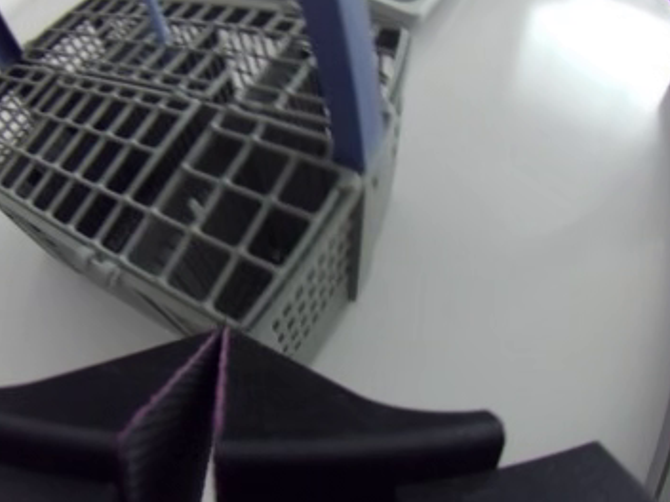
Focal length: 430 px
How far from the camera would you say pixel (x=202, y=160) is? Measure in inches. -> Roughly 5.6 in.
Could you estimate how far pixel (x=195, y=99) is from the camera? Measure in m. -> 0.154 m from the camera.
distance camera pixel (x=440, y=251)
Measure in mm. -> Roughly 257 mm from the viewpoint.
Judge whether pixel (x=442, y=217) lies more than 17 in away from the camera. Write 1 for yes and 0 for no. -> 0
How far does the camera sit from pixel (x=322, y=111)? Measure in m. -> That's 0.152 m.
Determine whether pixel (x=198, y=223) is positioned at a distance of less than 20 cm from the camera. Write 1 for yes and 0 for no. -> 1
